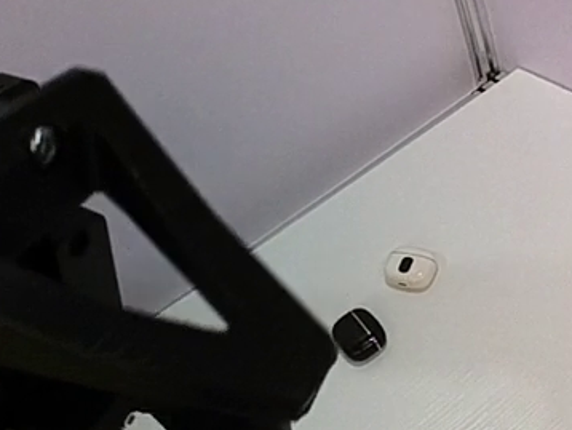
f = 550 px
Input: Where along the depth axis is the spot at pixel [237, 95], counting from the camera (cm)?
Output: 65.1
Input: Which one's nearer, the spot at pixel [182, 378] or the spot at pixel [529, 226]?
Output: spot at pixel [182, 378]
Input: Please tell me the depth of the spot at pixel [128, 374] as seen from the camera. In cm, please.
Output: 7.2
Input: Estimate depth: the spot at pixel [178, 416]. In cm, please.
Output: 9.4
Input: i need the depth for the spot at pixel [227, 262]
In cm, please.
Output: 8.7
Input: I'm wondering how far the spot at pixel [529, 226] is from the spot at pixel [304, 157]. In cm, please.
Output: 31.7
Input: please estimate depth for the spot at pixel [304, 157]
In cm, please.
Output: 73.6
